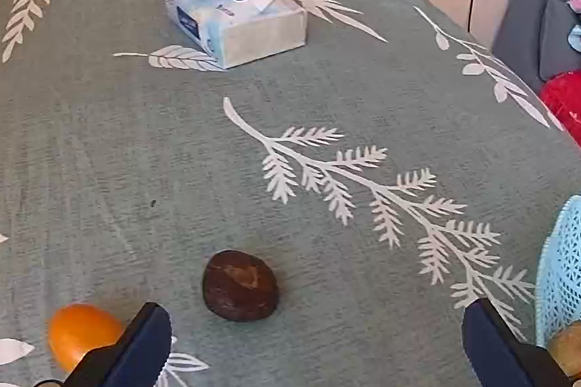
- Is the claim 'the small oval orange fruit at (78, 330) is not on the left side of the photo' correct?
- no
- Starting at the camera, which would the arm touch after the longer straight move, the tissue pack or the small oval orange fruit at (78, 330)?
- the tissue pack
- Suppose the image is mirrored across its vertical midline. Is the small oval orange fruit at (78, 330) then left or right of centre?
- right
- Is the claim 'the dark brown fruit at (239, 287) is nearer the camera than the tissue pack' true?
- yes
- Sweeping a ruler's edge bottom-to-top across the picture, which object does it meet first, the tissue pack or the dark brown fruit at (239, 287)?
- the dark brown fruit
